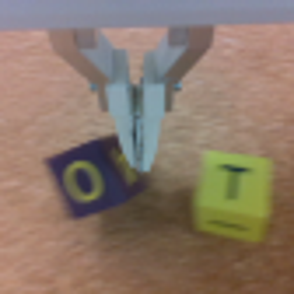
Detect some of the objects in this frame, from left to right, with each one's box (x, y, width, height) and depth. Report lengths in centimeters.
- purple letter block: [49, 136, 98, 81], 18.0 cm
- yellow letter block: [192, 150, 81, 92], 18.2 cm

